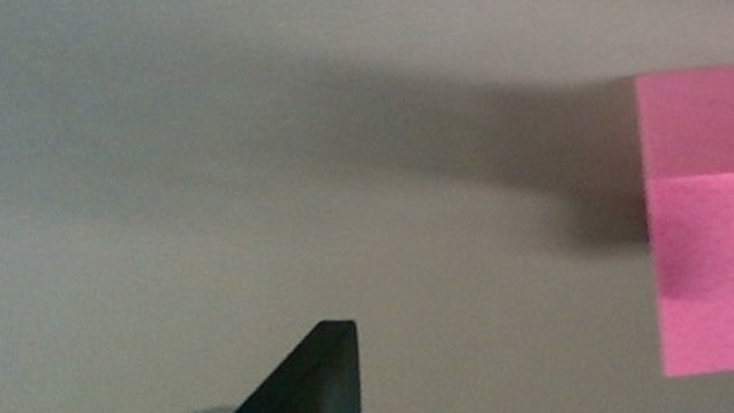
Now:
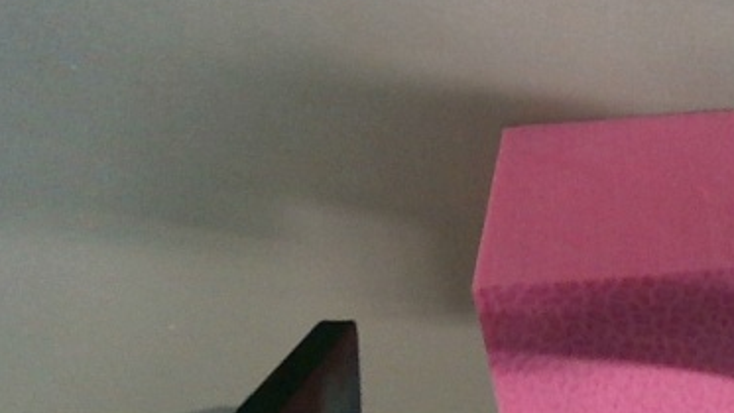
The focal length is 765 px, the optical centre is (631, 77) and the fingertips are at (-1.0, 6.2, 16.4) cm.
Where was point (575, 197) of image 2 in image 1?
[715, 119]
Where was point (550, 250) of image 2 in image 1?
[705, 155]
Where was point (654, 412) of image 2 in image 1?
out of view
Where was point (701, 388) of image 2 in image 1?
out of view
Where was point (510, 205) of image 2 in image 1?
[662, 127]
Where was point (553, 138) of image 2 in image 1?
[683, 81]
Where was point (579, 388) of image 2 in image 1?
[725, 273]
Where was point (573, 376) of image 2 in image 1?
[721, 262]
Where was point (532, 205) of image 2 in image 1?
[680, 126]
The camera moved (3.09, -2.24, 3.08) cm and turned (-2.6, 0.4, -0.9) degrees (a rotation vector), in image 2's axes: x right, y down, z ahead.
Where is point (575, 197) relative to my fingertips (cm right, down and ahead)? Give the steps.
Match in image 1: (715, 119)
Lens distortion: small
Corrected for the turn = (715, 119) rotated by (2.6, -0.4, 0.9) degrees = (709, 85)
Parallax in x = 709 - 575 = 134 px
Pixels from centre = 709 - 631 = 78 px
Depth = (focal length · move right - pixels from centre · move ahead) / parallax = (765 · 3.09 - 78 · 3.08) / 134 = (2363.85 - 240.24) / 134 = 2123.61 / 134 = 15.8 cm
Right of the camera = (x - centre x) · depth / focal length = (575 - 631) · 15.8 / 765 = -1.2 cm
Down from the camera = (y - centre y) · depth / focal length = (197 - 77) · 15.8 / 765 = 2.5 cm
From the fingertips = (right, down, depth) - fingertips = (-1.2, 2.5, 15.8) - (-1.0, 6.2, 16.4) = (-0.2, -3.7, -0.6) cm
Between the fingers? no
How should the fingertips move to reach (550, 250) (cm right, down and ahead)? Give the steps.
Match in image 1: (705, 155)
Lens distortion: small
Corrected for the turn = (705, 155) rotated by (2.6, -0.4, 0.9) degrees = (698, 121)
Parallax in x = 698 - 550 = 148 px
Pixels from centre = 698 - 631 = 67 px
Depth = (focal length · move right - pixels from centre · move ahead) / parallax = (765 · 3.09 - 67 · 3.08) / 148 = (2363.85 - 206.36) / 148 = 2157.49 / 148 = 14.6 cm
Right of the camera = (x - centre x) · depth / focal length = (550 - 631) · 14.6 / 765 = -1.5 cm
Down from the camera = (y - centre y) · depth / focal length = (250 - 77) · 14.6 / 765 = 3.3 cm
From the fingertips = (right, down, depth) - fingertips = (-1.5, 3.3, 14.6) - (-1.0, 6.2, 16.4) = (-0.5, -2.9, -1.8) cm
Between the fingers? no
